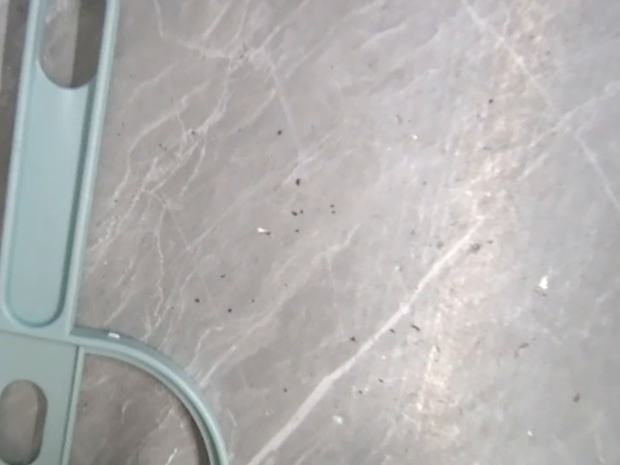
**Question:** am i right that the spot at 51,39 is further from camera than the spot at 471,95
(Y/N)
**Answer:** N

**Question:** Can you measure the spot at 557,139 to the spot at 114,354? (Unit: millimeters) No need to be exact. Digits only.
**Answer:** 116

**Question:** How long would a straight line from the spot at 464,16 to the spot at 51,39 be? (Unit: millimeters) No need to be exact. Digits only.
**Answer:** 95

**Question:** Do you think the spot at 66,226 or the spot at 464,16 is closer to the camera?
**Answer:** spot at 66,226

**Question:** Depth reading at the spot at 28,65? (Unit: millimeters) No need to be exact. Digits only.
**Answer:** 104

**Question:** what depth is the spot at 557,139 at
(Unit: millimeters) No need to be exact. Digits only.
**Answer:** 145

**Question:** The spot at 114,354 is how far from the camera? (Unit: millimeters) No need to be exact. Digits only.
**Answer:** 122

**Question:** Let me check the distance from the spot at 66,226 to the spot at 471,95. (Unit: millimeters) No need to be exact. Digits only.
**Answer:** 98

